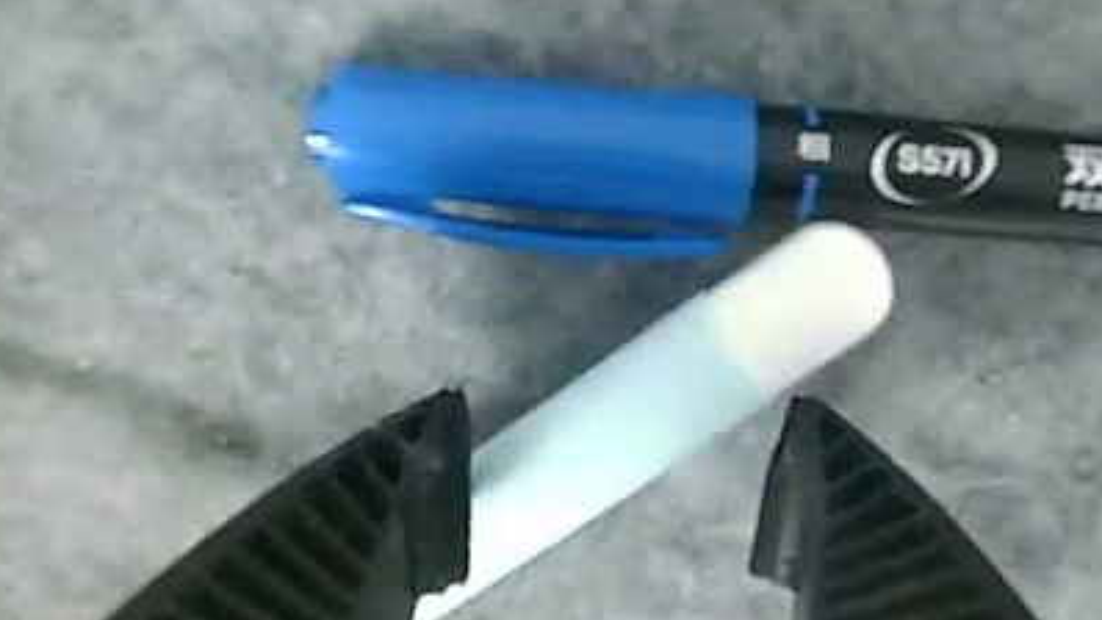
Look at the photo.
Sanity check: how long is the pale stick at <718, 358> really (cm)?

5.1 centimetres

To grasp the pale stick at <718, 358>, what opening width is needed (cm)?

1.3 centimetres

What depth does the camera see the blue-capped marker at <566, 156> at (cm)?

11.9 centimetres

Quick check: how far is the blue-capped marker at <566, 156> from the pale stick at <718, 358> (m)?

0.025 metres

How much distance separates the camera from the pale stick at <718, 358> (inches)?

4.8 inches

